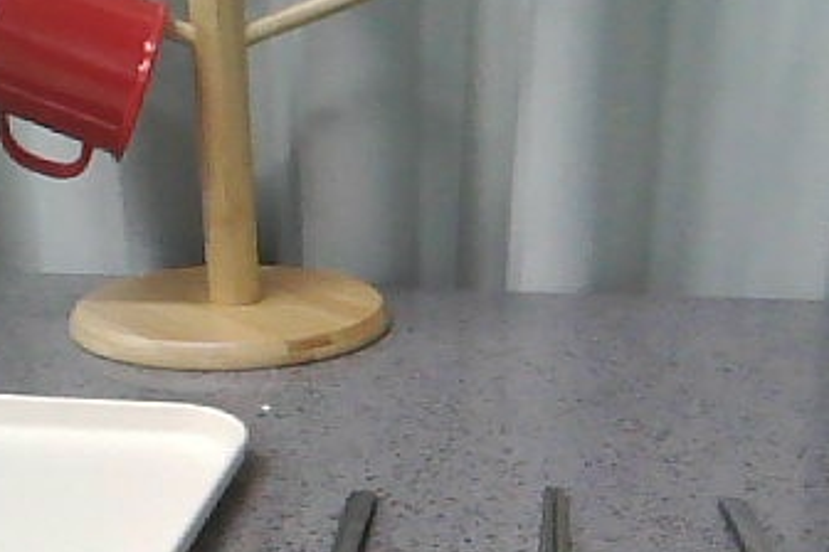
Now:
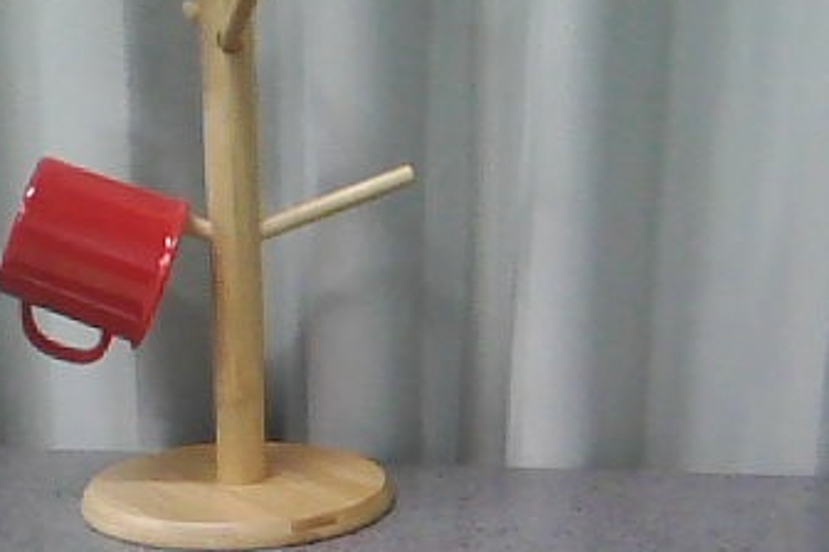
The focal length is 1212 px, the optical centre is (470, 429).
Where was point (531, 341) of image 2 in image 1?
[533, 159]
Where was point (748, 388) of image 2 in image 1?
[758, 208]
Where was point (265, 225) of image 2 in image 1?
[251, 28]
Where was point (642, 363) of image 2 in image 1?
[649, 183]
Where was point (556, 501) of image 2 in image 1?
[558, 325]
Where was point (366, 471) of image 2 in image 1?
[363, 294]
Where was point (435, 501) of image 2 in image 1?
[434, 325]
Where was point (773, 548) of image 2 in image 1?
[780, 369]
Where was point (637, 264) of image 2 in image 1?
[645, 76]
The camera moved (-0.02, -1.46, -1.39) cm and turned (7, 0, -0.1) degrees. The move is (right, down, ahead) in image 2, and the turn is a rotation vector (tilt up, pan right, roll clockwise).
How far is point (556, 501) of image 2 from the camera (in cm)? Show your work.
Match in image 1: (558, 325)
Lens distortion: small
Without the rotation = (558, 325) rotated by (-7, 0, 0.1) degrees = (558, 474)
Shift in y = 474 - 501 = -27 px
Pixels from centre = 474 - 429 = 45 px
Depth = (focal length * move down - pixels from centre * move ahead) / shift = (1212 * (-1.46) - 45 * (-1.39)) / (-27) = (-1769.52 - (-62.55)) / (-27) = -1706.97 / (-27) = 63.2 cm
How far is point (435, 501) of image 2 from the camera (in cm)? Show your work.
Match in image 1: (434, 325)
Lens distortion: small
Without the rotation = (434, 325) rotated by (-7, 0, 0.1) degrees = (434, 473)
Shift in y = 473 - 501 = -28 px
Pixels from centre = 473 - 429 = 44 px
Depth = (focal length * move down - pixels from centre * move ahead) / shift = (1212 * (-1.46) - 44 * (-1.39)) / (-28) = (-1769.52 - (-61.16)) / (-28) = -1708.36 / (-28) = 61.0 cm
